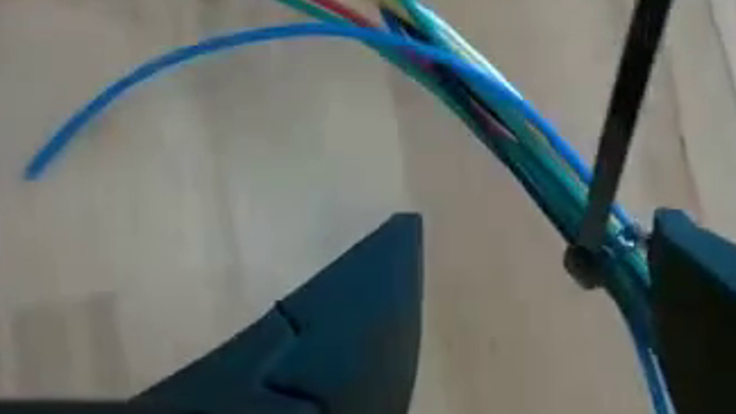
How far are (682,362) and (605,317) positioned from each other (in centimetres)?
7.2

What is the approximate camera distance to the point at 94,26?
0.171 m

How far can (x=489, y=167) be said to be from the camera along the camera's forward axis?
16.6 centimetres

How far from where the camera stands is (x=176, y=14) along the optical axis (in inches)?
6.75

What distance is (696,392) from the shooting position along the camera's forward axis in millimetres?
85

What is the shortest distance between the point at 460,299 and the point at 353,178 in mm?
35

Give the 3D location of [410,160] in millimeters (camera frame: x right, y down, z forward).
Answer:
(10, -11, 165)

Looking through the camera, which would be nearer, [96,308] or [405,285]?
[405,285]

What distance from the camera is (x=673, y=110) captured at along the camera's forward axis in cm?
17.1

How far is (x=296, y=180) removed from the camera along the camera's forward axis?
16.5 cm

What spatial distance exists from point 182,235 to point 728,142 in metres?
0.128

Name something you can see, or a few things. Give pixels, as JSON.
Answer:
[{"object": "black ziptie", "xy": [589, 260]}]

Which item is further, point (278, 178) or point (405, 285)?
point (278, 178)

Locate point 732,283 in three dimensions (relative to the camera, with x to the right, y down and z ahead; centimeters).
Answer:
(3.9, 0.8, 7.6)

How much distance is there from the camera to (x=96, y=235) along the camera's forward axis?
6.47 inches

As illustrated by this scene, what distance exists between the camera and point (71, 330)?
0.162m

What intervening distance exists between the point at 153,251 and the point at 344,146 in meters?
0.045

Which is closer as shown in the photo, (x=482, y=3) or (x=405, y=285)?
(x=405, y=285)
